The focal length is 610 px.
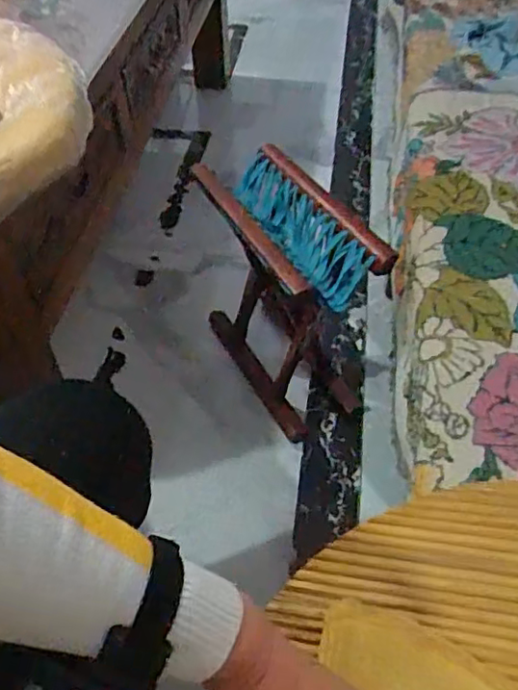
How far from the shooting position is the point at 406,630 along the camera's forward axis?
47.4 cm

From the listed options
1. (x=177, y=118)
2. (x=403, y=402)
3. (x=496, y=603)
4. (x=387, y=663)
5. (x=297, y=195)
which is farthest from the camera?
(x=177, y=118)

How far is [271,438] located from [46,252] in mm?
510

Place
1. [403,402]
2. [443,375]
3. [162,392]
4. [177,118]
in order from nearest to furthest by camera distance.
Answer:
[443,375] → [403,402] → [162,392] → [177,118]

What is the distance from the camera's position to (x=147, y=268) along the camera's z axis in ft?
4.50

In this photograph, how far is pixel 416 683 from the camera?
1.403 feet

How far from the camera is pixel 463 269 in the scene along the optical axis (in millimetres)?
778

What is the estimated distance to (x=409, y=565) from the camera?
1.675ft

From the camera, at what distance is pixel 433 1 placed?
140.6 centimetres

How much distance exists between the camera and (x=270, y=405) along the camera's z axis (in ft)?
3.63

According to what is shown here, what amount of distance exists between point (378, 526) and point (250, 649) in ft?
0.72

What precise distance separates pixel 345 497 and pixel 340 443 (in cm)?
9.8

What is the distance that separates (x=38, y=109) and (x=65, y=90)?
4.7cm

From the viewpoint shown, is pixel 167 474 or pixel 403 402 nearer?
pixel 403 402

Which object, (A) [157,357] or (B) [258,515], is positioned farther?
(A) [157,357]

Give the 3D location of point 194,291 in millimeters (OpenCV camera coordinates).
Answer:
(-141, -118, 1345)

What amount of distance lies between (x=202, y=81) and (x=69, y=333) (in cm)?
127.8

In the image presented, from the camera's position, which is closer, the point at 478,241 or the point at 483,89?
the point at 478,241

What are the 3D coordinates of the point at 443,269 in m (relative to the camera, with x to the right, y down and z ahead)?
(0.233, -0.095, 0.777)

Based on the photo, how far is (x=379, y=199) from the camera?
1469 mm

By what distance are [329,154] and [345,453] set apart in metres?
1.56

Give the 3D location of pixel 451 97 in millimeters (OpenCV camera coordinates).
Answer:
(317, -408, 1017)

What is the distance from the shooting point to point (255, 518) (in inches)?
38.38
